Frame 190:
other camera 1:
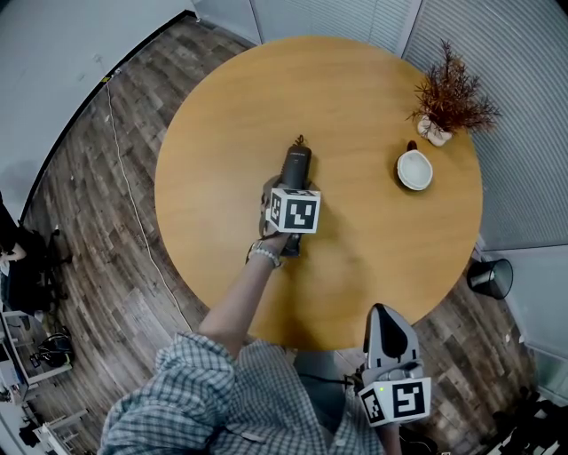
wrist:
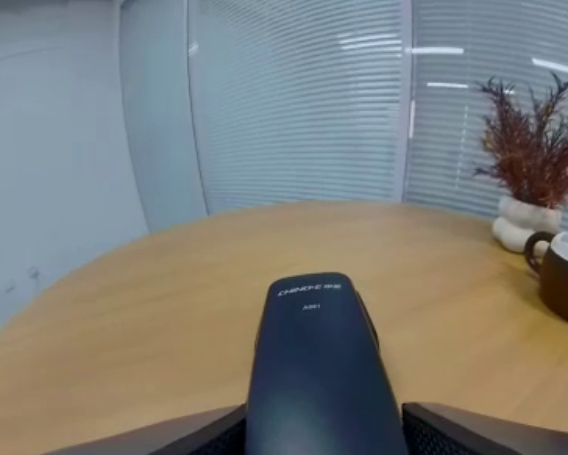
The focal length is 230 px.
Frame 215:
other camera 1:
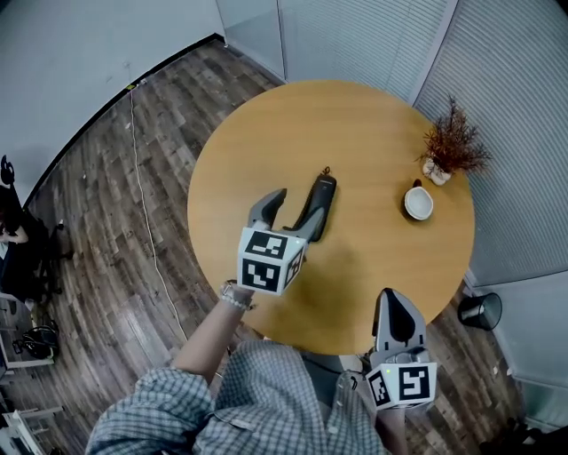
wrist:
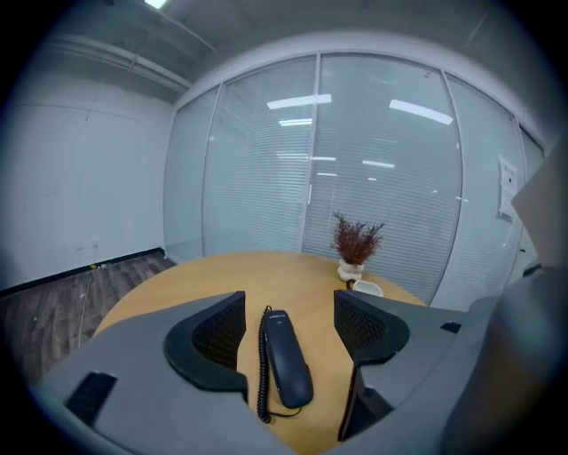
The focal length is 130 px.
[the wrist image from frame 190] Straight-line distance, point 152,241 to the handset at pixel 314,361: 17.2 inches.
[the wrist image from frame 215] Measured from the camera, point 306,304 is 14.1 inches away.
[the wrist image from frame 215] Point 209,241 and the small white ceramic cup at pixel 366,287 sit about 52.8 inches from each other.
